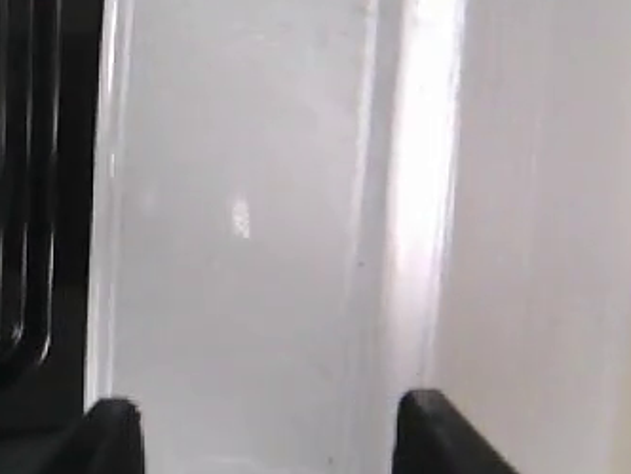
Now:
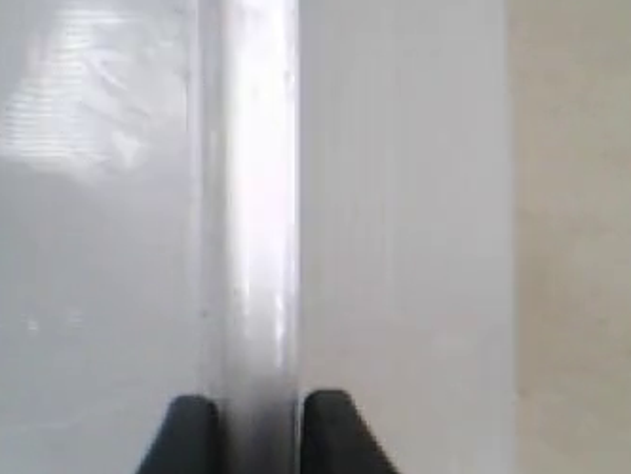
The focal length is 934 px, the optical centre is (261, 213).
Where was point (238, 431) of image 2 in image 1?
moved
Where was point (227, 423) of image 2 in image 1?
moved
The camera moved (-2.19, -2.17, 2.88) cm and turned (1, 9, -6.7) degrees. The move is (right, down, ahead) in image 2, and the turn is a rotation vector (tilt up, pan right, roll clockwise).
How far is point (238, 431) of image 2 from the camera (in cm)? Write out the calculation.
In image 1: it moved, so can't triangulate
Depth ≈ 10.8 cm
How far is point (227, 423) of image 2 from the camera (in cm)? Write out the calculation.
In image 1: it moved, so can't triangulate
Depth ≈ 10.9 cm
